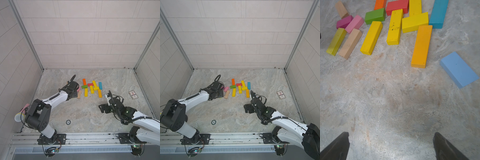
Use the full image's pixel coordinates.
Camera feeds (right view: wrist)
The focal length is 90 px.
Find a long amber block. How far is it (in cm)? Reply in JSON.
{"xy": [421, 46], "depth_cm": 19.4}
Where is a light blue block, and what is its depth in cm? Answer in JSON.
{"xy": [458, 69], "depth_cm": 16.1}
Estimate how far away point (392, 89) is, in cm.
20.7
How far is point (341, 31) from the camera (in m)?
0.301
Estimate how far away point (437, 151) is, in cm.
8.5
